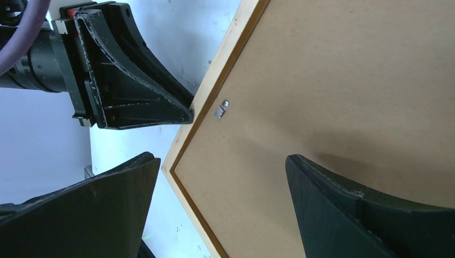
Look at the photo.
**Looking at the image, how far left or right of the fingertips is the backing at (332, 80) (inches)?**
Right by 3 in

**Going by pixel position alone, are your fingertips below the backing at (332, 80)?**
Yes

